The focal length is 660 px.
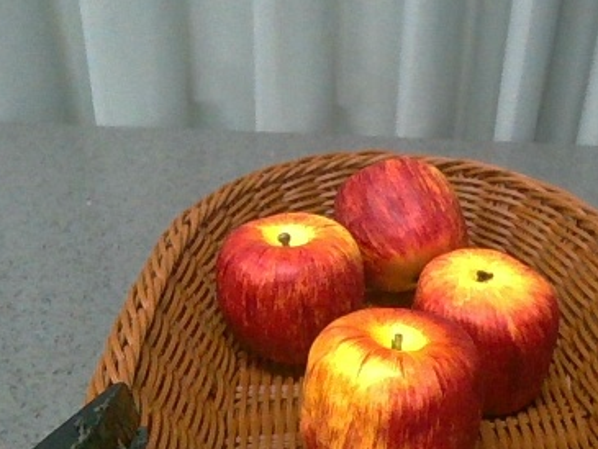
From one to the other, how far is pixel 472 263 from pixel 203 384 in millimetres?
132

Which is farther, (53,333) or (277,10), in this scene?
(277,10)

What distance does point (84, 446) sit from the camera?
8.1cm

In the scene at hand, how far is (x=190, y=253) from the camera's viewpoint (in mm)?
331

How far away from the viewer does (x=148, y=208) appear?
510mm

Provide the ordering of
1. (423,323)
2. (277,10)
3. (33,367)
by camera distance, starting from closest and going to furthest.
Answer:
(423,323) < (33,367) < (277,10)

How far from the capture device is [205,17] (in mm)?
668

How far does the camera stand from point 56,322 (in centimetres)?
38.1

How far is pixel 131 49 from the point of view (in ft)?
2.126

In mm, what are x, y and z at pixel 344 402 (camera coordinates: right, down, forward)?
(16, 63, 227)

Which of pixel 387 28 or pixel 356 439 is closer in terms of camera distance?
pixel 356 439

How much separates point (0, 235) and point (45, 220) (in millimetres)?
33

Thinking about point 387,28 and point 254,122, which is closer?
point 387,28

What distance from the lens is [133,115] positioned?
68.1 cm

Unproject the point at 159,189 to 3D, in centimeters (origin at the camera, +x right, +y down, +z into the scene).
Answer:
(-11.2, -2.8, 54.1)

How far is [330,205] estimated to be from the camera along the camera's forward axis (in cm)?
41.6

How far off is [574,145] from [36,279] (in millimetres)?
506

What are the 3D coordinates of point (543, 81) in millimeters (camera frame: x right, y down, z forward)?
(239, -140, 631)

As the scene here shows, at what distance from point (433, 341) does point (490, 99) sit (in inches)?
18.44

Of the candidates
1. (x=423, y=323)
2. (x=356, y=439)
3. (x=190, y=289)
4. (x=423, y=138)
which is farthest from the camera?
(x=423, y=138)

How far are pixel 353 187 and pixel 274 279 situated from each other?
9.1cm

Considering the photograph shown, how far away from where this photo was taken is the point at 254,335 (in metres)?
0.303

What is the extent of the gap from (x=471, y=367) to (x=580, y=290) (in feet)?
0.419
